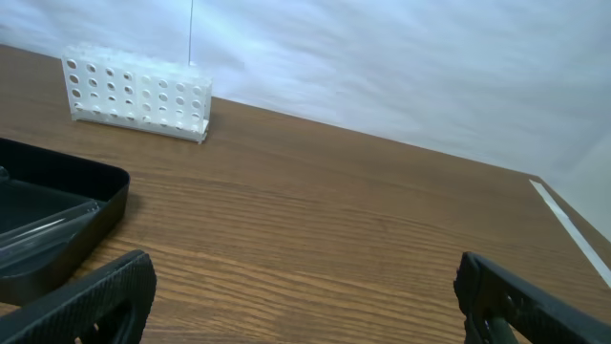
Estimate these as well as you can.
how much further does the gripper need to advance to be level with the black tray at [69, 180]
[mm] 198
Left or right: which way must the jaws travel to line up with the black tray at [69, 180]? left
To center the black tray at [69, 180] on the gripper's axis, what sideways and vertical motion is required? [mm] left: 244, down: 81
